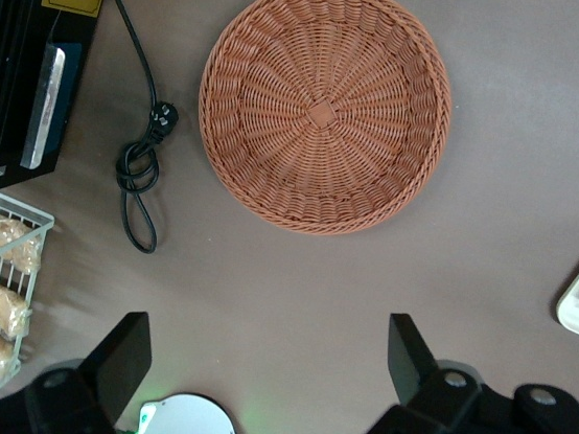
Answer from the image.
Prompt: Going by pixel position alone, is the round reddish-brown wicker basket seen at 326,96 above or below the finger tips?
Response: above

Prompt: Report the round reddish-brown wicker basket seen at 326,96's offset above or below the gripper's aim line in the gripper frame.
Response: up by 108 mm

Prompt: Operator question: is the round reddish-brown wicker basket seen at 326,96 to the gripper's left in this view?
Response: no

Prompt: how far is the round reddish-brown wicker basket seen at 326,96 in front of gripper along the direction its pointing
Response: 361 mm

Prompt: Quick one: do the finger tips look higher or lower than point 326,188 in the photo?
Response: lower

